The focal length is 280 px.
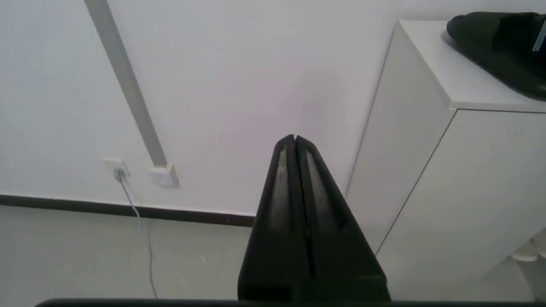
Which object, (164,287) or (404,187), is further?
(164,287)

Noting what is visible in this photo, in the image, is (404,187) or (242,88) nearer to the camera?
(404,187)

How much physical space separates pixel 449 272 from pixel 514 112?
42.3 cm

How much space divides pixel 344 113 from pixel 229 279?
59.3 cm

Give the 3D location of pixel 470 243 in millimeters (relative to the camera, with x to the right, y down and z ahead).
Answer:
(346, 150, 475)

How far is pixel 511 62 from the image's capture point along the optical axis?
302 mm

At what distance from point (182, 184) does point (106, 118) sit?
0.273 metres

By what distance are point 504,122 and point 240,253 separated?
2.490 feet

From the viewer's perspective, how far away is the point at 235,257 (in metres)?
0.877

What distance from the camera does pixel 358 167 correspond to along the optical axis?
25.90 inches

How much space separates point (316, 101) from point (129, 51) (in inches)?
15.30

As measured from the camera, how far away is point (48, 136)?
29.13 inches

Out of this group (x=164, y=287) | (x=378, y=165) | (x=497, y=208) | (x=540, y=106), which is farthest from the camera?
(x=164, y=287)

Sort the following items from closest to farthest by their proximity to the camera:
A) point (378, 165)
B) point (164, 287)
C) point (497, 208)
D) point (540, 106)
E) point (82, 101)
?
point (540, 106) → point (497, 208) → point (378, 165) → point (82, 101) → point (164, 287)

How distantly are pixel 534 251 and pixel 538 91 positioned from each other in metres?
0.463

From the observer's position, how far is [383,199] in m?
0.485

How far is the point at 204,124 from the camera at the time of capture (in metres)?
0.655

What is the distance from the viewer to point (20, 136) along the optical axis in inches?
29.57

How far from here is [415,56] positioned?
0.376 meters

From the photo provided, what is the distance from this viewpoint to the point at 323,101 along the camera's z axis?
1.909 ft

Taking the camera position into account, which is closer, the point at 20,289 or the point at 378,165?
the point at 378,165

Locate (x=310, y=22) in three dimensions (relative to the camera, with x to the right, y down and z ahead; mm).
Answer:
(70, -234, 481)

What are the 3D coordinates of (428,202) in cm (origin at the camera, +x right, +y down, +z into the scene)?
(22.6, 6.5, 39.4)
